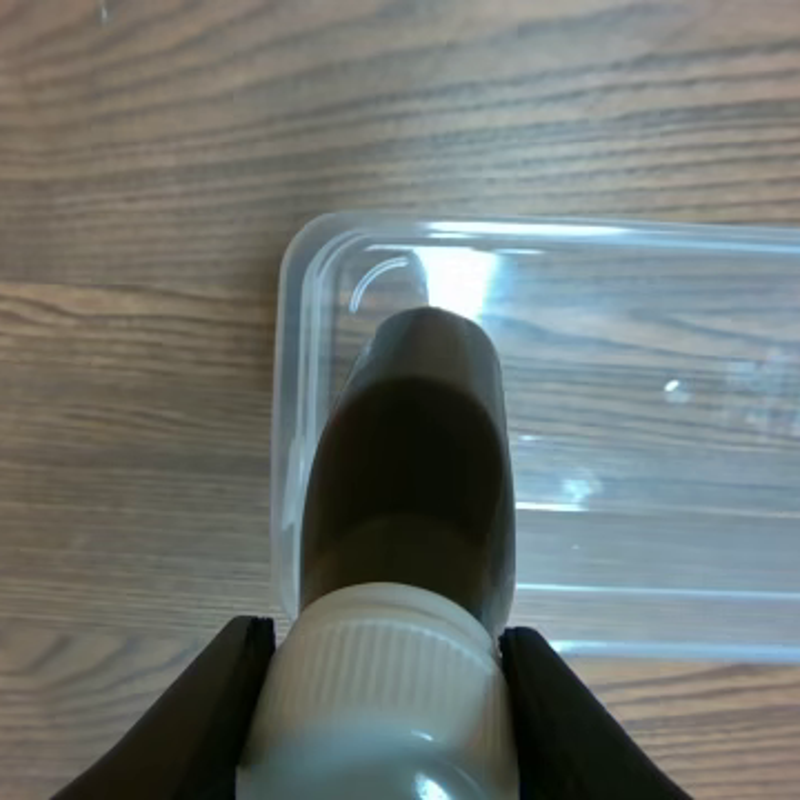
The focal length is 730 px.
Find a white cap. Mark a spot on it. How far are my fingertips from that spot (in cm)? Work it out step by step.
Where the fingertips would meet: at (371, 657), depth ≈ 9.5 cm
White cap: at (383, 725), depth ≈ 6.7 cm
Ahead = object depth − fingertip depth = 6.7 − 9.5 = -2.8 cm
Right of the fingertips ≈ 0.1 cm
Down from the fingertips ≈ -0.4 cm
Total distance = √(ahead² + right² + down²) = √((-2.8)² + 0.1² + (-0.4)²) = 2.8 cm
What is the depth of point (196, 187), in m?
0.288
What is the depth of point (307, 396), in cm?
30.7
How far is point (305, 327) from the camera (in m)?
0.301
